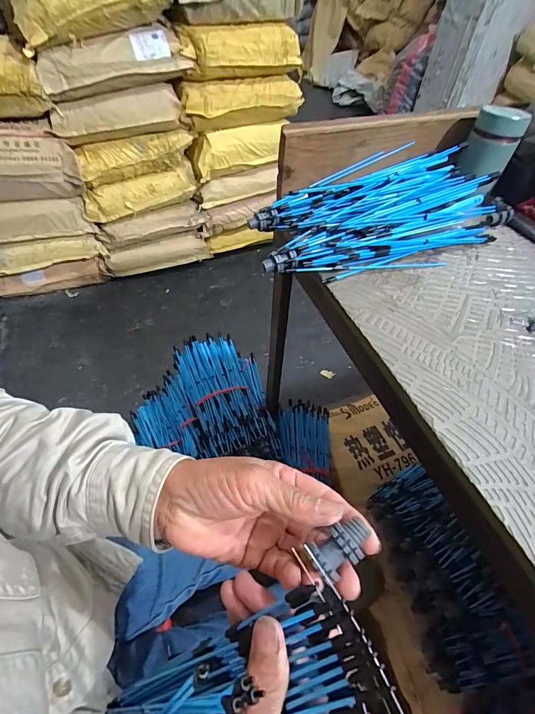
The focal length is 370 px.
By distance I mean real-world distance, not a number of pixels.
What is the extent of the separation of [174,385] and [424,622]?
718mm

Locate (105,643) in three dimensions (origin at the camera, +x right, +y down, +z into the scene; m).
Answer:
(-0.131, 0.232, 0.296)

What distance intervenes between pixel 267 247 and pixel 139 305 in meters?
0.611

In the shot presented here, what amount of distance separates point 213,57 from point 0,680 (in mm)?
1410

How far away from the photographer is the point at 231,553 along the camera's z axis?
237 millimetres

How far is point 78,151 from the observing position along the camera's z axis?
1156mm

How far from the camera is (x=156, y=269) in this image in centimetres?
151.2

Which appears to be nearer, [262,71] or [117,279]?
[262,71]

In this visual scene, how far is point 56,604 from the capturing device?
11.74 inches

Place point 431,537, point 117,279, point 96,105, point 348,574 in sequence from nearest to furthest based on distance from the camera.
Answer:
1. point 348,574
2. point 431,537
3. point 96,105
4. point 117,279

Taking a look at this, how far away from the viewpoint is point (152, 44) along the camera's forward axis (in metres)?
1.036

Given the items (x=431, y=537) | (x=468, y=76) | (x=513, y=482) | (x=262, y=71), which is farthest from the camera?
(x=468, y=76)

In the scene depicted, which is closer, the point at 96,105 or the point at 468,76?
the point at 96,105

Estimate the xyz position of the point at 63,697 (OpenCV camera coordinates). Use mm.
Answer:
(-144, 240, 258)

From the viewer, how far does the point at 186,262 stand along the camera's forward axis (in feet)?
5.009

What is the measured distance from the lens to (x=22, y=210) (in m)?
1.179

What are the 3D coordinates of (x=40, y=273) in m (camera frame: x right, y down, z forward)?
(-0.838, -0.308, 1.351)

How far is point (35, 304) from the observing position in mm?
1367

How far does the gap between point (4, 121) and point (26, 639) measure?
130.0cm

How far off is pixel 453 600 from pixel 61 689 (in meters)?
0.532

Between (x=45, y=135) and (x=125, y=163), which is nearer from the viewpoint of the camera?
(x=45, y=135)

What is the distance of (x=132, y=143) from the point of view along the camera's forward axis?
1.195 m

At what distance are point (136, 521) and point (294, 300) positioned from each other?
130.9 cm
